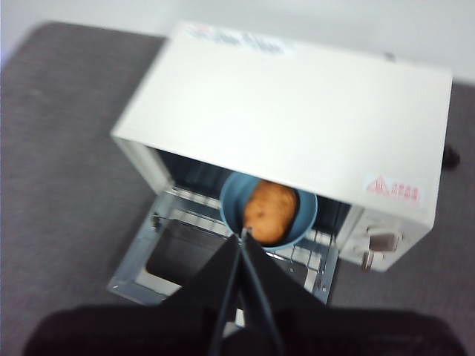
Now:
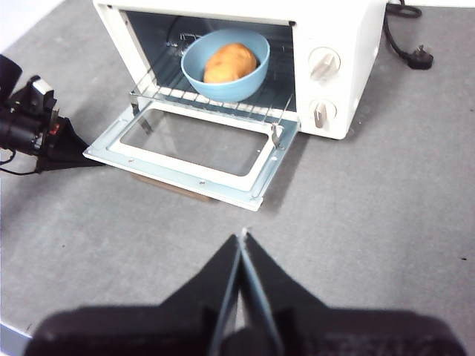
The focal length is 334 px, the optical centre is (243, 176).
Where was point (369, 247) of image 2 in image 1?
out of view
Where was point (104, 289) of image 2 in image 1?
out of view
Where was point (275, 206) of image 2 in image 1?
hidden
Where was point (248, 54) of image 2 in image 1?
[291, 200]
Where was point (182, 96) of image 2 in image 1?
[206, 205]
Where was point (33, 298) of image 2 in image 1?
out of view
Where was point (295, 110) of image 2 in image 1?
[332, 236]
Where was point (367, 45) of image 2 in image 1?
hidden
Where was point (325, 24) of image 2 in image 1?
[395, 218]
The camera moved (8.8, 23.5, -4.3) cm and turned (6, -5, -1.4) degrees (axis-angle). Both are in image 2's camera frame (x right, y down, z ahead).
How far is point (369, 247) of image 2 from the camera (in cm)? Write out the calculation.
In image 1: out of view, so can't triangulate
Estimated depth ≈ 40.8 cm
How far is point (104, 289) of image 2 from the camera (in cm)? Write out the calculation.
In image 1: out of view, so can't triangulate
Estimated depth ≈ 43.0 cm
